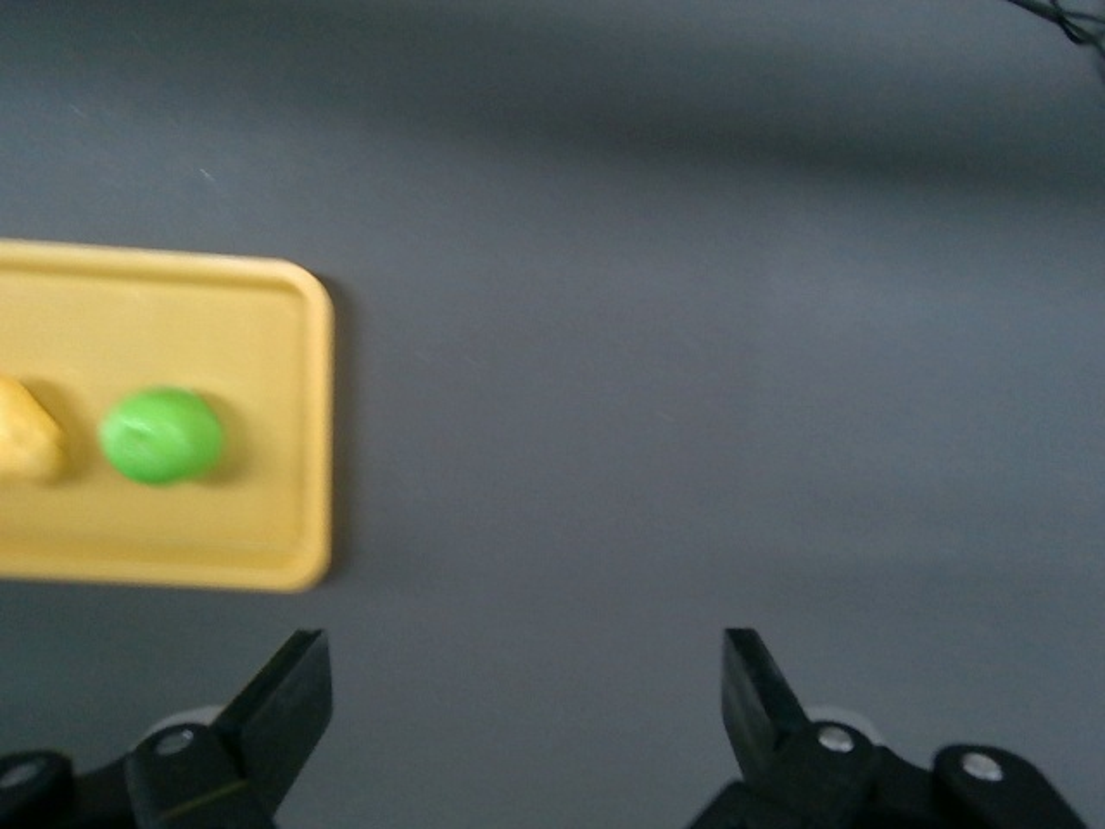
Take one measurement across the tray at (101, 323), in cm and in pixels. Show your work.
Real size: about 26.8 cm
Opposite edges: (162, 583), (167, 253)
Size in pixels = sqrt((167 - 162)^2 + (583 - 253)^2) = 330 px
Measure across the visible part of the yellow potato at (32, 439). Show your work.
Real size: about 6.6 cm
Opposite edges: (32, 396), (32, 480)
Size in pixels = 480 - 396 = 84 px
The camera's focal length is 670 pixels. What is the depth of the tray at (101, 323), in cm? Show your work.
Distance from the camera = focal length * real size / size in pixels = 670 * 26.8 / 330 = 54.4 cm
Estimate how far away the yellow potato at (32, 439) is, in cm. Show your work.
Distance from the camera = focal length * real size / size in pixels = 670 * 6.6 / 84 = 52.6 cm
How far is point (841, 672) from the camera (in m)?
0.617
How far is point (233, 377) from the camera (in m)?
0.547
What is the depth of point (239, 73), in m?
0.512
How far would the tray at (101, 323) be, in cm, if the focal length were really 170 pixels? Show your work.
Distance from the camera = focal length * real size / size in pixels = 170 * 26.8 / 330 = 13.8 cm
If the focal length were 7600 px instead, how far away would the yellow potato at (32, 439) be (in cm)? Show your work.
Distance from the camera = focal length * real size / size in pixels = 7600 * 6.6 / 84 = 597.1 cm
